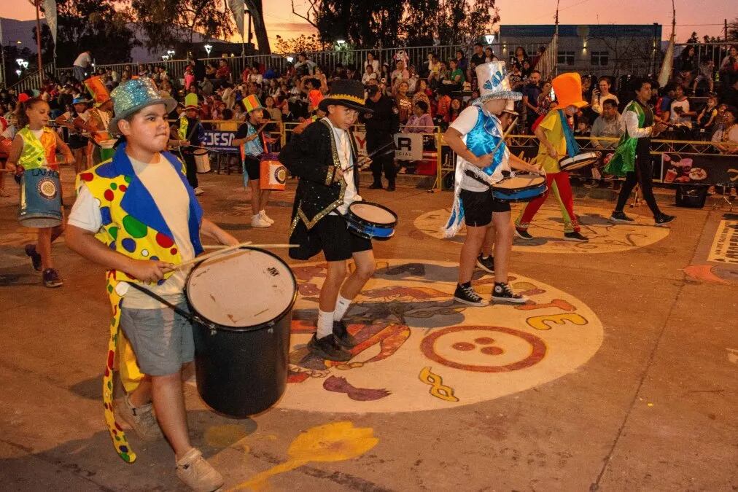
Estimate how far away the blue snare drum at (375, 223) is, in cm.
484.0
